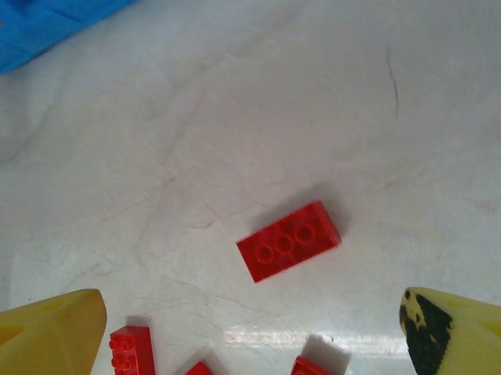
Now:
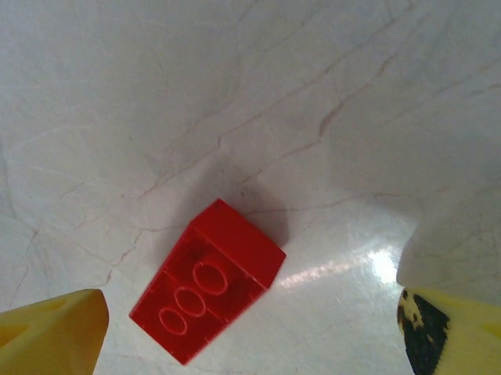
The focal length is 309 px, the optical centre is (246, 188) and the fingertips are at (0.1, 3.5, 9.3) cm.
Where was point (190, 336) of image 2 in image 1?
[270, 265]
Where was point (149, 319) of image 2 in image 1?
[248, 248]
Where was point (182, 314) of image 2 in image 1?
[273, 250]
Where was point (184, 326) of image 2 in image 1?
[270, 258]
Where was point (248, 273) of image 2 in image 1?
[329, 234]
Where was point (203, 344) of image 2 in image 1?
[275, 272]
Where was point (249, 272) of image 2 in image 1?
[330, 233]
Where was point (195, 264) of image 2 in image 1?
[299, 223]
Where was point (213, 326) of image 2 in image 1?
[288, 262]
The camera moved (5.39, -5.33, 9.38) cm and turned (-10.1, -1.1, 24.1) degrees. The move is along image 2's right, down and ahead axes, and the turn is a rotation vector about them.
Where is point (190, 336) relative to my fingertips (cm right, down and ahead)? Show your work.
Match in image 1: (270, 265)
Lens distortion: small
Without the rotation = (270, 265) rotated by (10.1, 1.1, -24.1) degrees = (293, 193)
Disparity in y = 193 - 336 = -143 px
Pixels from centre = 193 - 188 = 5 px
Depth = (focal length * move down - pixels from centre * move ahead) / disparity = (309 * (-5.33) - 5 * 9.38) / (-143) = (-1646.97 - 46.9) / (-143) = -1693.87 / (-143) = 11.8 cm
Right of the camera = (x - centre x) * depth / focal length = (190 - 246) * 11.8 / 309 = -2.1 cm
Down from the camera = (y - centre y) * depth / focal length = (336 - 188) * 11.8 / 309 = 5.7 cm
From the fingertips = (right, down, depth) - fingertips = (-2.1, 5.7, 11.8) - (0.1, 3.5, 9.3) = (-2.2, 2.2, 2.5) cm
Between the fingers? no
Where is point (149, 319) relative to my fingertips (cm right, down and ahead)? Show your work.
Match in image 1: (248, 248)
Lens distortion: small
Without the rotation = (248, 248) rotated by (10.1, 1.1, -24.1) degrees = (266, 187)
Disparity in y = 187 - 319 = -132 px
Pixels from centre = 187 - 188 = -1 px
Depth = (focal length * move down - pixels from centre * move ahead) / disparity = (309 * (-5.33) - (-1) * 9.38) / (-132) = (-1646.97 - (-9.38)) / (-132) = -1637.59 / (-132) = 12.4 cm
Right of the camera = (x - centre x) * depth / focal length = (149 - 246) * 12.4 / 309 = -3.9 cm
Down from the camera = (y - centre y) * depth / focal length = (319 - 188) * 12.4 / 309 = 5.3 cm
From the fingertips = (right, down, depth) - fingertips = (-3.9, 5.3, 12.4) - (0.1, 3.5, 9.3) = (-4.0, 1.8, 3.1) cm
Between the fingers? no
